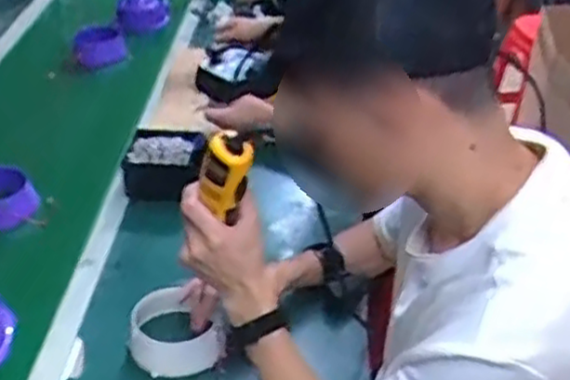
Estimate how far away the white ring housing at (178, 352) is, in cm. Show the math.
Endpoints: (129, 333), (224, 334)
True size ≈ 12.7 cm
Size in the image = √((224 - 129)² + (334 - 333)²) = 95 px
Focal length ≈ 730 px
Depth = focal length × true size / size in the image = 730 × 12.7 / 95 = 97.6 cm
